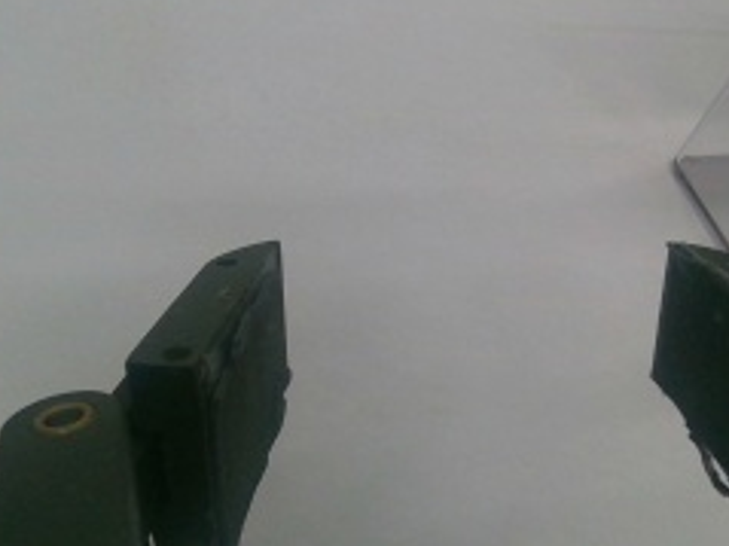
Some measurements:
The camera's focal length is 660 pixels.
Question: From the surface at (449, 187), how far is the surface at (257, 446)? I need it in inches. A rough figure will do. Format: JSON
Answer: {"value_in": 5}

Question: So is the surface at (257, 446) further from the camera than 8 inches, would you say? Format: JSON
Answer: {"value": false}

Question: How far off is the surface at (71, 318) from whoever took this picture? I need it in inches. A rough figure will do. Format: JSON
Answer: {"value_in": 6}

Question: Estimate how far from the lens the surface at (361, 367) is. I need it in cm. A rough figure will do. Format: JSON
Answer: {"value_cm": 15}

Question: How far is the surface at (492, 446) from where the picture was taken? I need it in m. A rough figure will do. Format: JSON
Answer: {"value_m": 0.14}

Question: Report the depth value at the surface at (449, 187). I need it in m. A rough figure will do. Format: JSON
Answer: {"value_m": 0.19}

